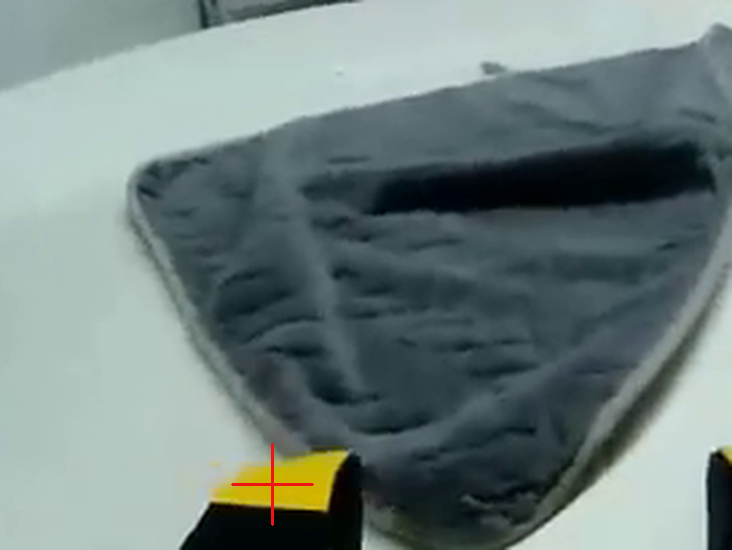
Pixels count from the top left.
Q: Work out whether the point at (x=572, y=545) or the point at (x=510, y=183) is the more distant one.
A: The point at (x=510, y=183).
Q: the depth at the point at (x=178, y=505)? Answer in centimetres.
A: 16.3 cm.
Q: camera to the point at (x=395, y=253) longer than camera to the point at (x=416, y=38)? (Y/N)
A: N.
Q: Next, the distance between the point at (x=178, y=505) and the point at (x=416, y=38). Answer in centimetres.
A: 65.1 cm.
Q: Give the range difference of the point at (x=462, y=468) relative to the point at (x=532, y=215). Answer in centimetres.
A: -12.6 cm.
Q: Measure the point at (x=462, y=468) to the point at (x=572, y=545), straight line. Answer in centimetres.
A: 3.6 cm.
